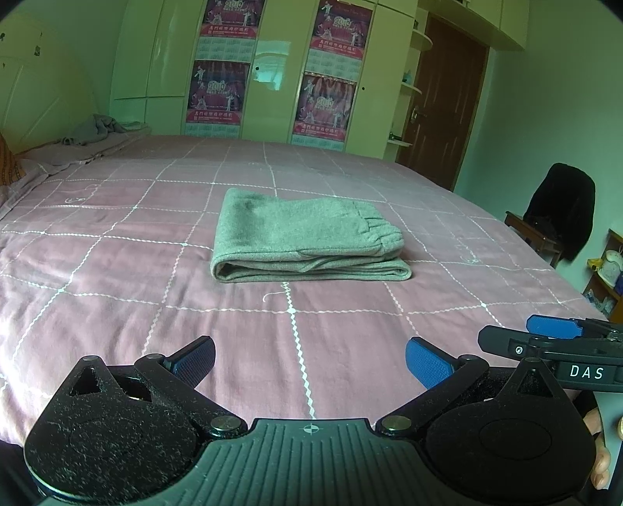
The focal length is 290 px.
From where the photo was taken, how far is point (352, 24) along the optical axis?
136.6cm

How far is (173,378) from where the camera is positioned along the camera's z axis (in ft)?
0.259

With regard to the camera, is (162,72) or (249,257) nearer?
(249,257)

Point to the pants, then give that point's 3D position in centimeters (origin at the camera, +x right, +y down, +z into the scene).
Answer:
(308, 243), at (-0.5, -3.4, 38.4)

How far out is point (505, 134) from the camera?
2.033 m

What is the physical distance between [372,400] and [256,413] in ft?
0.349

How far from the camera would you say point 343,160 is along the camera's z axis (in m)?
1.194

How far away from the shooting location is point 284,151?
1.133 metres

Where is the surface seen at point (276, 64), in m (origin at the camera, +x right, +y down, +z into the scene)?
(-0.219, -1.281, 1.471)

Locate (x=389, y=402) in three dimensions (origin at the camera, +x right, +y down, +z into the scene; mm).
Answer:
(73, 125, 247)

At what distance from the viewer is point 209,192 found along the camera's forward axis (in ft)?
1.992

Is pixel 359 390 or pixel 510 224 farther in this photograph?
pixel 510 224

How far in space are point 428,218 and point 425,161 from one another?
2.065m

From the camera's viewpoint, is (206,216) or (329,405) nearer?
(329,405)

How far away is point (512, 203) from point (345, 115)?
1612 millimetres

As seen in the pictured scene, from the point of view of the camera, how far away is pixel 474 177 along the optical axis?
243.6 cm

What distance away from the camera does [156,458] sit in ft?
0.143

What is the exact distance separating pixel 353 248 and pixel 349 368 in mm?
168
